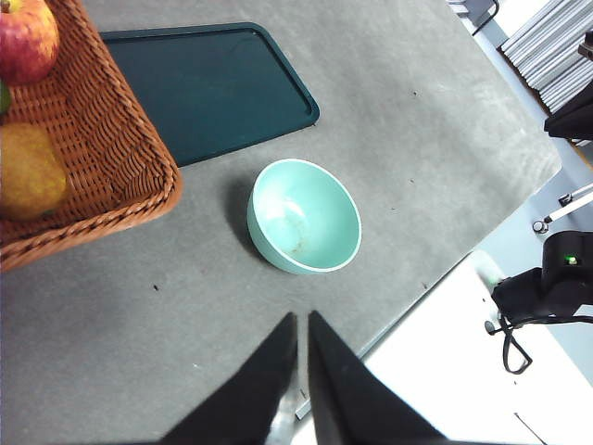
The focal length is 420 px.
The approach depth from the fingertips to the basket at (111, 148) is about 25 cm.
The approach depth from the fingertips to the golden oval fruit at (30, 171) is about 18 cm.
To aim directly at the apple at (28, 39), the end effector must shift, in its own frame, up.
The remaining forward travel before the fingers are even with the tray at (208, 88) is 40 cm.
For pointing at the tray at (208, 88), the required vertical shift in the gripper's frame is up.
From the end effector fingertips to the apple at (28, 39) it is 33 cm.
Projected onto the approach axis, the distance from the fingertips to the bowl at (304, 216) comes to 34 cm.
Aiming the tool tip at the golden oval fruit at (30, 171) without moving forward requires 19 cm to the left and 0 cm up.
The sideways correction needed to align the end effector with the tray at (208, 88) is 11 cm to the left.
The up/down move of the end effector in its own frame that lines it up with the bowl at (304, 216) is 9 cm down.
